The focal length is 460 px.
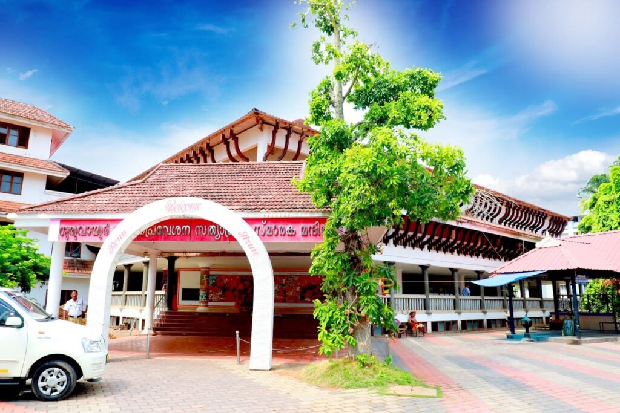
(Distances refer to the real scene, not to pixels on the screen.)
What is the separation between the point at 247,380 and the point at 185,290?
13.4 m

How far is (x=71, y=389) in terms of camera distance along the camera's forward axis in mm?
7117

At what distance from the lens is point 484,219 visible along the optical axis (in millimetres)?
28203

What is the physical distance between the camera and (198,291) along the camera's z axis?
21.5 meters

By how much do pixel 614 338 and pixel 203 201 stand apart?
17.1 metres

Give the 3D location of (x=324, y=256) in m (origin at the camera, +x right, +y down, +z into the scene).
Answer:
(0.31, 1.04, 9.56)

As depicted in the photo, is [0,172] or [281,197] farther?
[0,172]

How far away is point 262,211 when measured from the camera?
1150 centimetres

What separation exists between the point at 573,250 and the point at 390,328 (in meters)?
12.6

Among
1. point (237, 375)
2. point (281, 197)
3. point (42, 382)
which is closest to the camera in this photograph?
point (42, 382)

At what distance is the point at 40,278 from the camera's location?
60.1 ft

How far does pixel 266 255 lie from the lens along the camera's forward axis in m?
10.6

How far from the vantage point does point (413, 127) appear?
9.99 metres

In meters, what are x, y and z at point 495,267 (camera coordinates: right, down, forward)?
(11.34, 3.74, 27.98)

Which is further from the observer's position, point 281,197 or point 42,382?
point 281,197

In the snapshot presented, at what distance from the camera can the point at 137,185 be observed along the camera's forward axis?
44.8 feet

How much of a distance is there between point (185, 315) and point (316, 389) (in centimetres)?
1289

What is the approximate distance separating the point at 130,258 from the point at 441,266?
16691 millimetres

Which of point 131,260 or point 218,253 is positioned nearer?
point 218,253

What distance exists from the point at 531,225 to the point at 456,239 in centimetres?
1130

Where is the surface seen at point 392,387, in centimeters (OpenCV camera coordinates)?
(152, 335, 848)

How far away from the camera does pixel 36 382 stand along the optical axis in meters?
7.05

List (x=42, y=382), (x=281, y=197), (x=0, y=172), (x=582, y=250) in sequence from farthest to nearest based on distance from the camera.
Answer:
1. (x=0, y=172)
2. (x=582, y=250)
3. (x=281, y=197)
4. (x=42, y=382)
